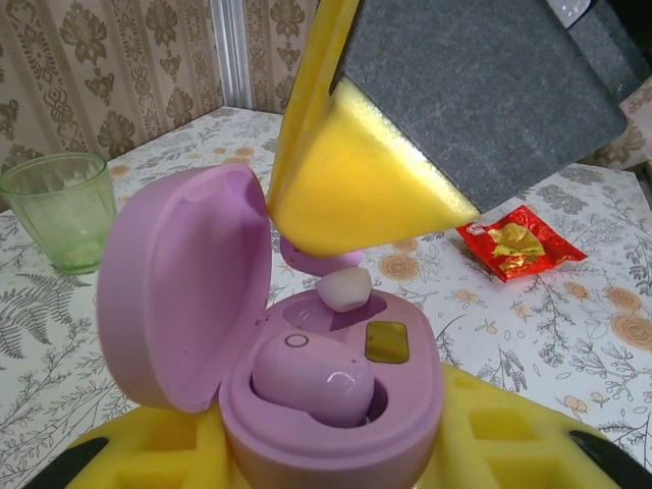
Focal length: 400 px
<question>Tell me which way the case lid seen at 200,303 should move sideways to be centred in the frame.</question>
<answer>Right.</answer>
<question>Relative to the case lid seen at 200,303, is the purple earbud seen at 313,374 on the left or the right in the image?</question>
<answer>Right.</answer>
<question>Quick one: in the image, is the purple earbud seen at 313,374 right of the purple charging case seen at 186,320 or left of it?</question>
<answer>Right.</answer>
